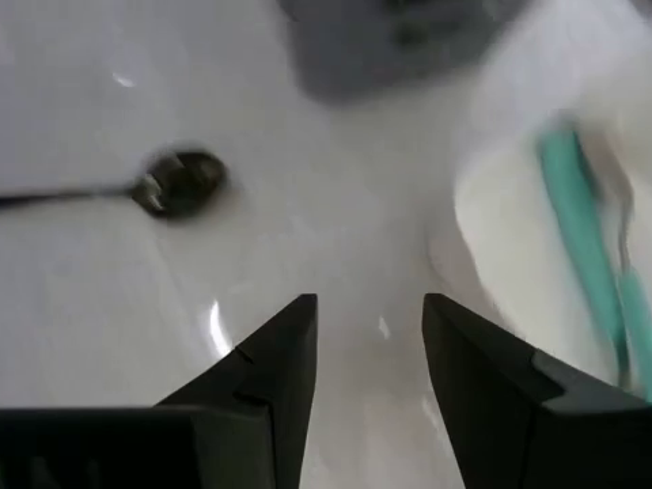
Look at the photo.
Q: Does the end effector need a leftward or rightward shift to align with the teal handle at (563, 160)? Tell me briefly.
A: My answer: right.
Q: How far are the gripper fingertips from the silver spoon at (179, 184)? Tell me briefly.
A: About 15.8 cm from the silver spoon at (179, 184).
Q: How far must the end effector move forward until its tips are level with the teal handle at (563, 160)? Answer in a sentence.
A: It's 14.1 cm.
